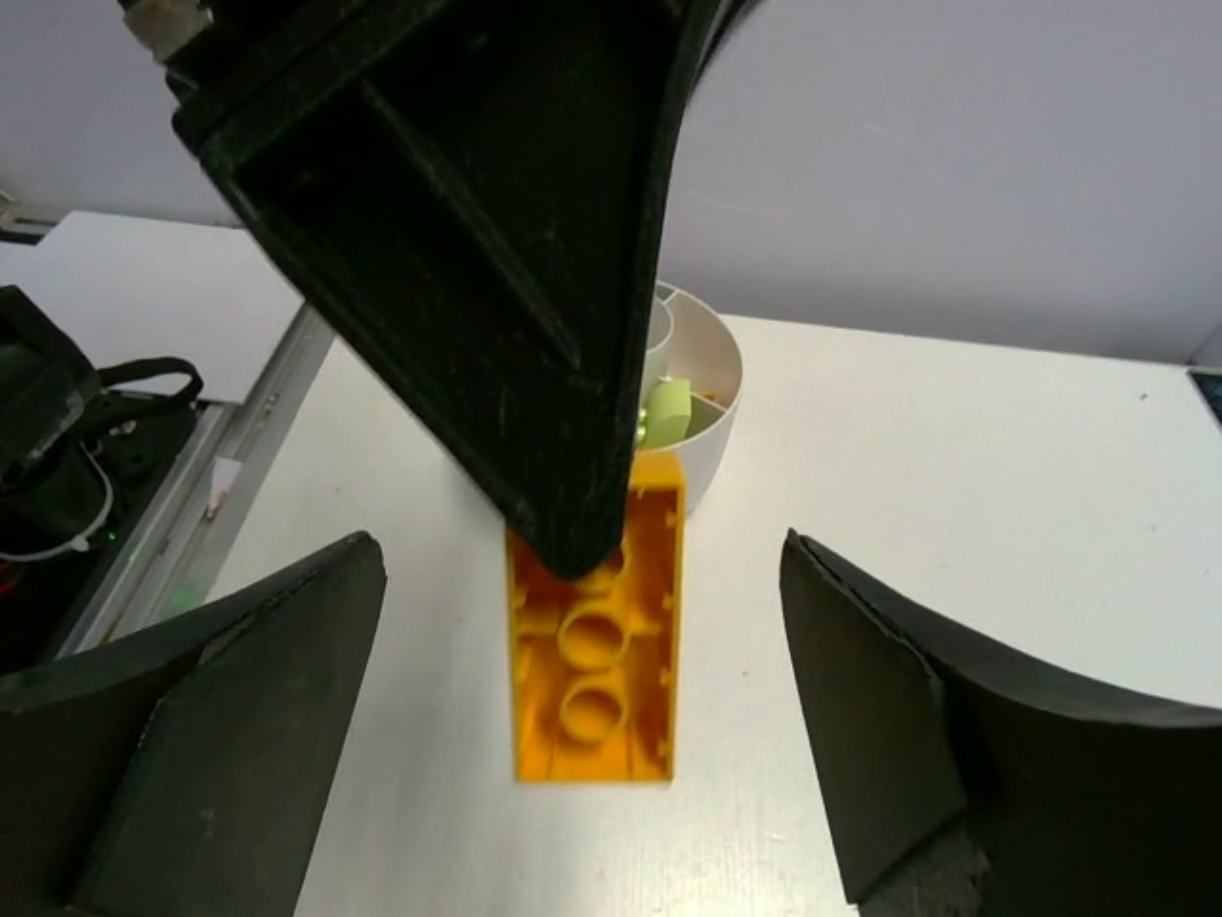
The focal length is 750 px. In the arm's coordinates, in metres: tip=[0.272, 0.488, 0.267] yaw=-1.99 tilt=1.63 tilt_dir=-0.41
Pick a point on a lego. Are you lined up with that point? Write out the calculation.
Lego: pixel (596, 639)
Spot straight below the gripper: (580, 553)
Gap right in the image ≈ 0.004 m
Gap up in the image ≈ -0.018 m
Image right, in the arm's axes = (cos(yaw), sin(yaw)) = (cos(-1.99), sin(-1.99)) = (-0.407, -0.913)
Image up, in the arm's axes = (-sin(yaw), cos(yaw)) = (0.913, -0.407)
Move = gap right · image right + gap up · image up = 0.004 · (-0.407, -0.913) + (-0.018) · (0.913, -0.407) = (-0.018, 0.004) m
Target = tip + move = (0.272, 0.488) + (-0.018, 0.004) = (0.254, 0.492) m
Distance to move = √((-0.018)² + 0.004²) = 0.018 m
Lined up (within 0.02 m)? 0.018 < 0.02, so yes
